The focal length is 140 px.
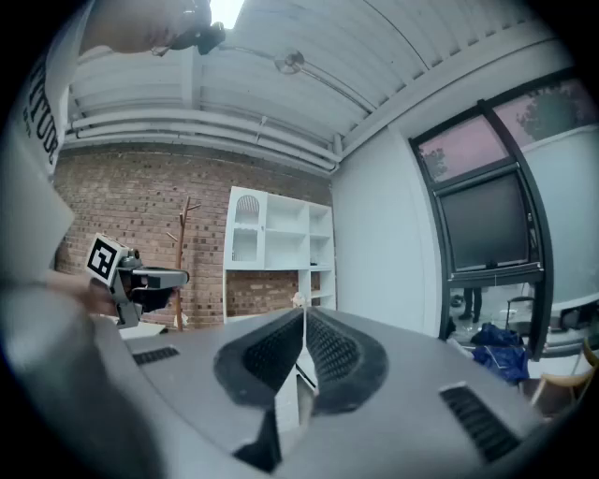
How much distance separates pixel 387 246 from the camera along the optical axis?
3.958 ft

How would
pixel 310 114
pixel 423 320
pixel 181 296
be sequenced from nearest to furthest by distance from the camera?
pixel 423 320 < pixel 181 296 < pixel 310 114

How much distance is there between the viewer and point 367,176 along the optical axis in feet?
4.743

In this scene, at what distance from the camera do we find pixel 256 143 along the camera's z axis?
1256mm

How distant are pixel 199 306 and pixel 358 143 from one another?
2.432 m

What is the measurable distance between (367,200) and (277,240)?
1.052m

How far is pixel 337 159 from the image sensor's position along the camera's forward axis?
1.541 m

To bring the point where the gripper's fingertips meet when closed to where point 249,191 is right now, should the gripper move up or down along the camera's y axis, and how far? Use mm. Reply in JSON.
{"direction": "up", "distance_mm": 445}

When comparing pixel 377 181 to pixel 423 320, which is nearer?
pixel 423 320

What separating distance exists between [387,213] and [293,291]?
123.9cm

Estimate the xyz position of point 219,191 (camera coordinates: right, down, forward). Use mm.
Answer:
(-848, -480, 1266)

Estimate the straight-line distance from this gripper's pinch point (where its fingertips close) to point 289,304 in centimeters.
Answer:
146.3

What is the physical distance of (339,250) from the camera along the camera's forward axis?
177.1cm

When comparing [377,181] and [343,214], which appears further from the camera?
[343,214]

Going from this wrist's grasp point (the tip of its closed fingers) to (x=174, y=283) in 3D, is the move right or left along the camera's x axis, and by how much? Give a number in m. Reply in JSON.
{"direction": "left", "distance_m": 0.227}

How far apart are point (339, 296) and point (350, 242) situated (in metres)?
0.687

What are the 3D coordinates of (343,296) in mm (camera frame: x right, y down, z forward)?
(492, 699, 1614)

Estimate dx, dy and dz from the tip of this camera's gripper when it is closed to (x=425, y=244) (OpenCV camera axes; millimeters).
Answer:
(960, -7, 797)

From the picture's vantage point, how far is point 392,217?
1.177m

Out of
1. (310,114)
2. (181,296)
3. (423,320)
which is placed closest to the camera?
(423,320)

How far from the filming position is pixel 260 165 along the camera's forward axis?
1.531m

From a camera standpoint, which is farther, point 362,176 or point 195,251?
point 362,176

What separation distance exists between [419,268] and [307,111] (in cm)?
192.8

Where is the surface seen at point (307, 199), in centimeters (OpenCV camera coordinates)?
(5.1, -49.6, 175.5)

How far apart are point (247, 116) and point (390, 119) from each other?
1576mm

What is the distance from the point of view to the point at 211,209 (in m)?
1.205

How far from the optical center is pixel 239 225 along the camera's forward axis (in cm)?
100.5
